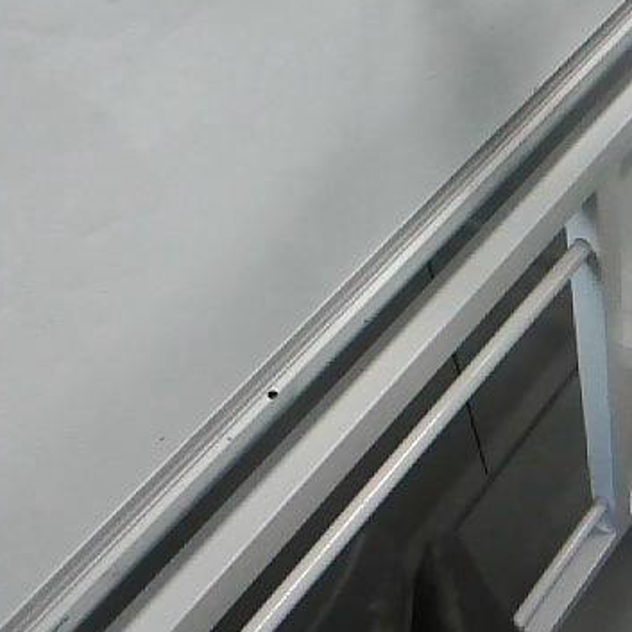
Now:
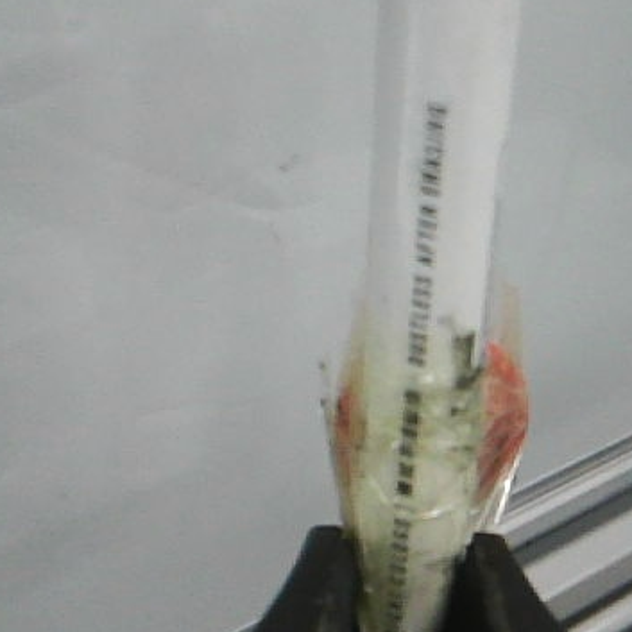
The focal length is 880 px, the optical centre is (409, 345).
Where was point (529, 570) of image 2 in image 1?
[435, 295]
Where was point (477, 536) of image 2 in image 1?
on the gripper
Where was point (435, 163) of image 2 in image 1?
out of view
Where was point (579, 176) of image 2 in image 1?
out of view
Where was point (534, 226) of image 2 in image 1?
out of view
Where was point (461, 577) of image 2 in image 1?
on the gripper
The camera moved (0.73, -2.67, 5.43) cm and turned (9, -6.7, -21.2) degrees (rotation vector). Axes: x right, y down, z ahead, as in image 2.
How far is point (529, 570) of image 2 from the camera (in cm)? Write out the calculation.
Match in image 1: (435, 295)
Lens distortion: small
Corrected for the turn = (435, 295) rotated by (-9, 6.7, 21.2) degrees = (528, 463)
Shift in y = 463 - 570 = -107 px
Pixels from centre = 463 - 345 = 118 px
Depth = (focal length · move down - pixels from centre · move ahead) / shift = (880 · (-2.67) - 118 · 5.43) / (-107) = (-2349.6 - 640.74) / (-107) = -2990.34 / (-107) = 27.9 cm
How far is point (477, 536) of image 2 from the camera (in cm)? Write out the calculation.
Match in image 1: it moves with the camera, so can't triangulate
Estimated depth ≈ 11.1 cm
